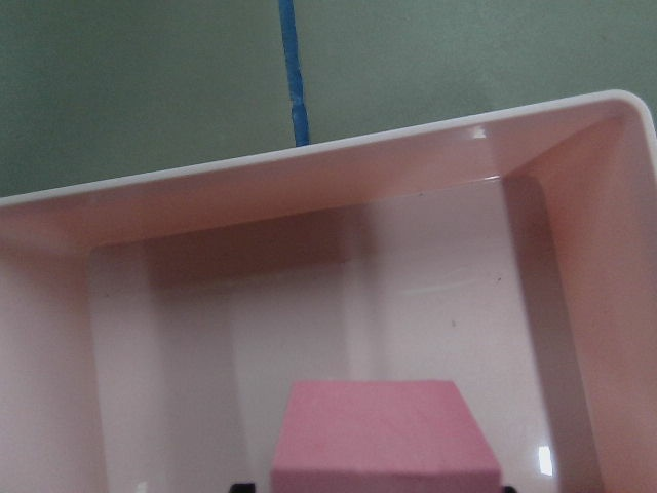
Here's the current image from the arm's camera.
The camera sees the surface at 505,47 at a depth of 12.3in.
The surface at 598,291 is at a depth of 10.0in.
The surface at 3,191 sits 13.1in from the camera.
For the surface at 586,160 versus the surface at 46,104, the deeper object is the surface at 46,104.
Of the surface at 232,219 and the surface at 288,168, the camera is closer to the surface at 288,168.
